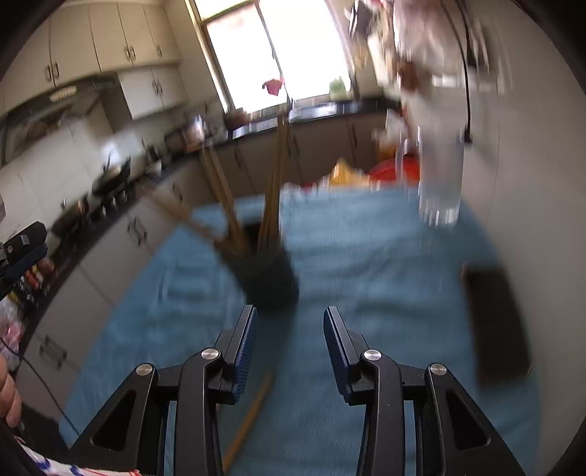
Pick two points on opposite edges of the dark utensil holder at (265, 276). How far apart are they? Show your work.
Physical size ~ 6.7 cm
Edge pixels: (238, 282), (288, 254)
Apparent size = sqrt((288 - 238)**2 + (282 - 254)**2) = 57 px
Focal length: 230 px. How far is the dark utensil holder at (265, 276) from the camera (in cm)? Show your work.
Depth = focal length * physical size / apparent size = 230 * 6.7 / 57 = 27.0 cm
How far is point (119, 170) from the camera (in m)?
1.004
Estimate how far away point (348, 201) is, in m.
0.448
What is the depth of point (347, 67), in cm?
122.4
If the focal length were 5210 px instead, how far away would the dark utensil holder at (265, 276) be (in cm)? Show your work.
Depth = focal length * physical size / apparent size = 5210 * 6.7 / 57 = 612.4 cm
